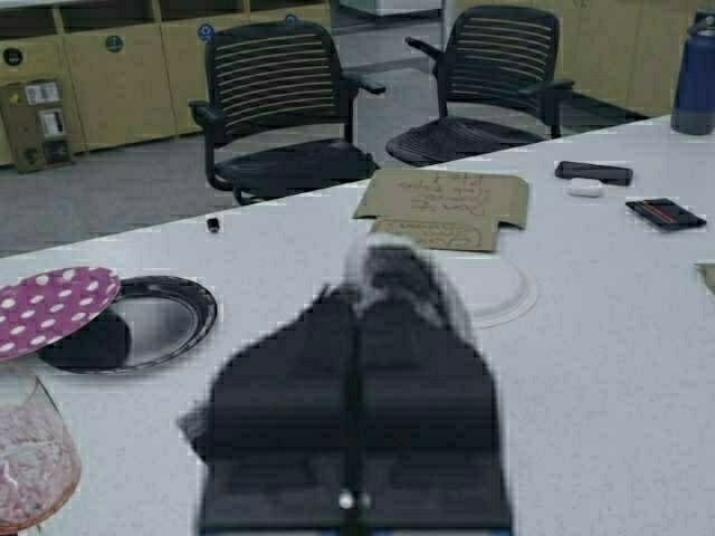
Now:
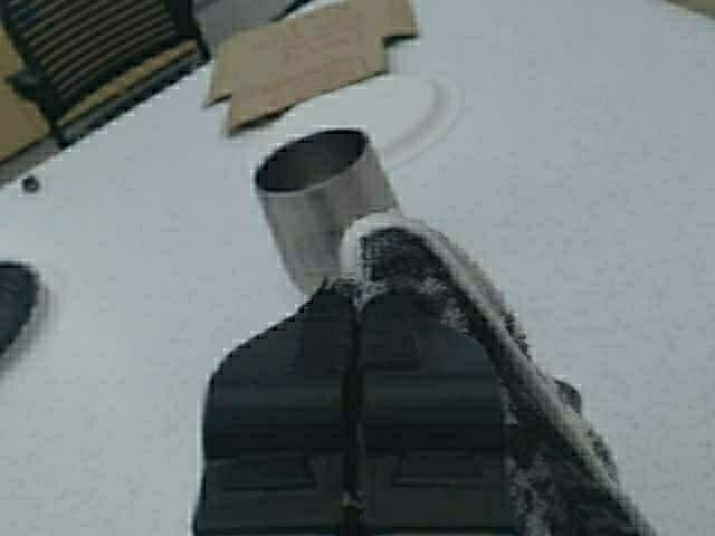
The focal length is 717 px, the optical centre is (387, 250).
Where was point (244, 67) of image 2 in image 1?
[391, 198]
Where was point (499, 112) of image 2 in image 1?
[558, 317]
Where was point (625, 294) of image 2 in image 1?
[586, 474]
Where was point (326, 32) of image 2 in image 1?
[459, 196]
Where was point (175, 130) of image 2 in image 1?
[329, 227]
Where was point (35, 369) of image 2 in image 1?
[205, 369]
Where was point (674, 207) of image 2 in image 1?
[639, 433]
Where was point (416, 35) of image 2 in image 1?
[524, 228]
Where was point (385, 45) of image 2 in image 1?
[499, 227]
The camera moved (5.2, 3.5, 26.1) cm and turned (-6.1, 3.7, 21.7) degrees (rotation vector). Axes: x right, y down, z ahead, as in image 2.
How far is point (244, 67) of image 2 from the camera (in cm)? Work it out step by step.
Match in image 1: (391, 198)
Lens distortion: small
Corrected for the turn = (391, 198) rotated by (6.1, -3.7, -21.7) degrees = (311, 133)
Parallax in x = 311 − 244 = 67 px
Pixels from centre = 311 − 387 = -76 px
Depth = (focal length × move right − pixels from centre × move ahead) / parallax = (717 × 5.2 − (-76) × 26.1) / 67 = (3728.4 − (-1983.6)) / 67 = 5712 / 67 = 85.3 cm
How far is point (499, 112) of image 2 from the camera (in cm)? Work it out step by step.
Match in image 1: (558, 317)
Lens distortion: small
Corrected for the turn = (558, 317) rotated by (6.1, -3.7, -21.7) degrees = (509, 183)
Parallax in y = 183 − 112 = 71 px
Pixels from centre = 183 − 250 = -67 px
Depth = (focal length × move down − pixels from centre × move ahead) / parallax = (717 × 3.5 − (-67) × 26.1) / 71 = (2509.5 − (-1748.7)) / 71 = 4258.2 / 71 = 60.0 cm
